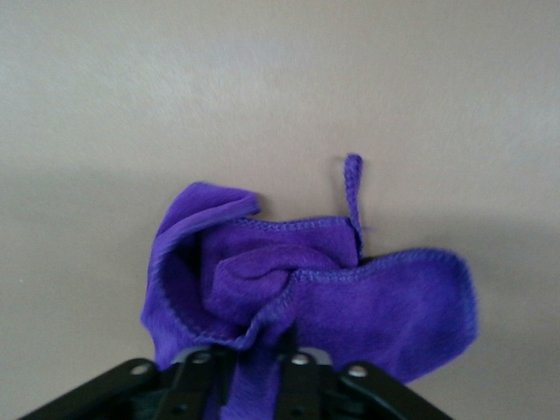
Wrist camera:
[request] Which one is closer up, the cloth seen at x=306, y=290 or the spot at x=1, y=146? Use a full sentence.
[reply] Of the cloth seen at x=306, y=290 and the spot at x=1, y=146, the shallower in depth is the cloth seen at x=306, y=290.
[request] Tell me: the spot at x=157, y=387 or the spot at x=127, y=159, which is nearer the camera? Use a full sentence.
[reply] Of the spot at x=127, y=159 and the spot at x=157, y=387, the one nearer the lens is the spot at x=157, y=387.
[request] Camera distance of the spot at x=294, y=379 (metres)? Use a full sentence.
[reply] The camera depth at the spot at x=294, y=379 is 0.106 m.
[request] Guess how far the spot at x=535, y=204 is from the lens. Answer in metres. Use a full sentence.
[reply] From the lens, the spot at x=535, y=204 is about 0.168 m away.
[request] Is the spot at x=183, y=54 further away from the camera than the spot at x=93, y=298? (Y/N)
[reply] N.
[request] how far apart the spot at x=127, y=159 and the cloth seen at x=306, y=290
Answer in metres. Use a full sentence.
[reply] The actual distance between the spot at x=127, y=159 and the cloth seen at x=306, y=290 is close to 0.126 m.
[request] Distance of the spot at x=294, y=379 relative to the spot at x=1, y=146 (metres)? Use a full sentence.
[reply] In the real scene, the spot at x=1, y=146 and the spot at x=294, y=379 are separated by 0.219 m, point to point.
